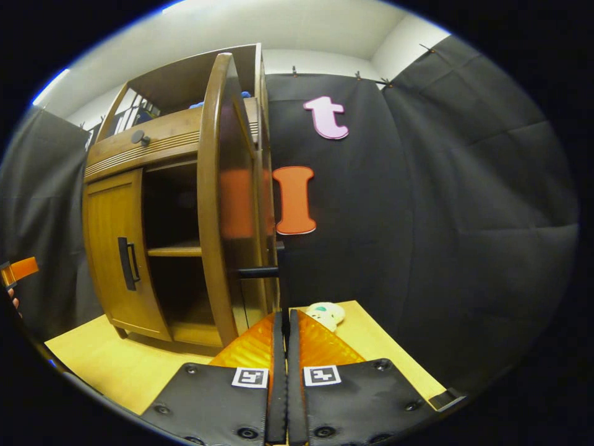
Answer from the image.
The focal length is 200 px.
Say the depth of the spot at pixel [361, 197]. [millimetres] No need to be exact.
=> approx. 948 mm
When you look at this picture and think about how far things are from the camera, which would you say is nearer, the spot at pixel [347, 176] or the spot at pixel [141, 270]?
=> the spot at pixel [141, 270]
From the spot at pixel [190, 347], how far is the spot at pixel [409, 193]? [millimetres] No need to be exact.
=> approx. 1274 mm
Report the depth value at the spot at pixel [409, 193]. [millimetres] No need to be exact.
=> approx. 978 mm
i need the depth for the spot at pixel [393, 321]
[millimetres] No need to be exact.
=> approx. 928 mm
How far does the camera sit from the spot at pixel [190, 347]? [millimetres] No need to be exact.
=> approx. 451 mm
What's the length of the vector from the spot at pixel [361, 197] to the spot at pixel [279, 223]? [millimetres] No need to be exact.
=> approx. 432 mm
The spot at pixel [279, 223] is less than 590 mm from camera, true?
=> no
